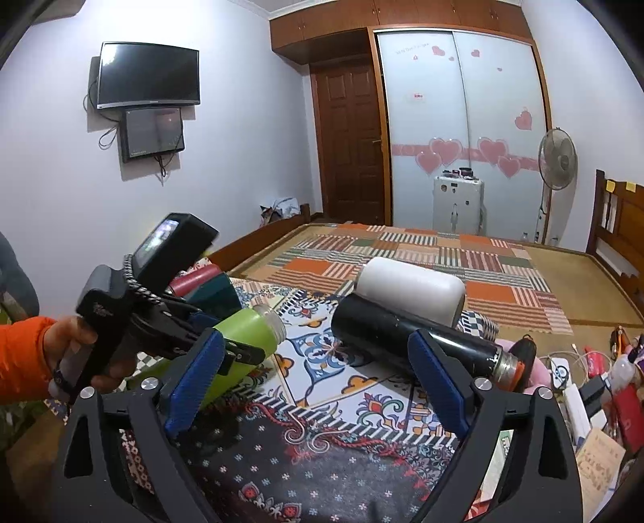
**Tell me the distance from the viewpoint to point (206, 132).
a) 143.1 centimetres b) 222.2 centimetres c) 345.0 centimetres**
a

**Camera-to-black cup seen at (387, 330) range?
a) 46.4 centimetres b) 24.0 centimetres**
b

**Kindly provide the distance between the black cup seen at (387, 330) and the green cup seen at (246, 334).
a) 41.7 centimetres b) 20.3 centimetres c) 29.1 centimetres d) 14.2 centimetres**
d

